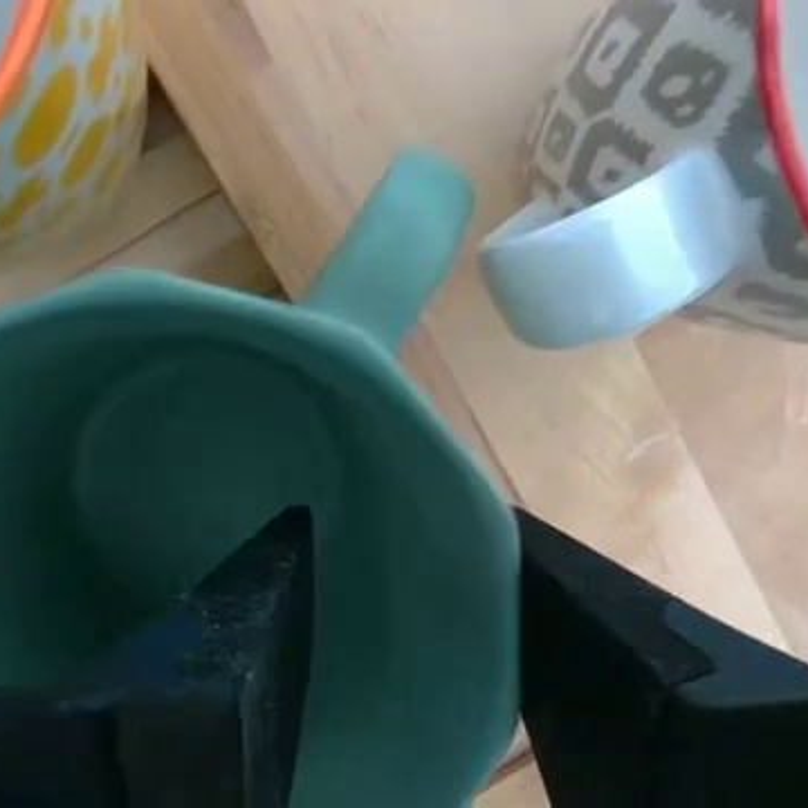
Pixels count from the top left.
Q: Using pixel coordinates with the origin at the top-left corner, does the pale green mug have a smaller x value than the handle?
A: yes
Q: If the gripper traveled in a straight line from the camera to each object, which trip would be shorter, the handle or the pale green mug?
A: the handle
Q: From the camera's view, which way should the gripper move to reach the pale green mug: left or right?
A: left
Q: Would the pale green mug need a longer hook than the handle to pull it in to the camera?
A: yes
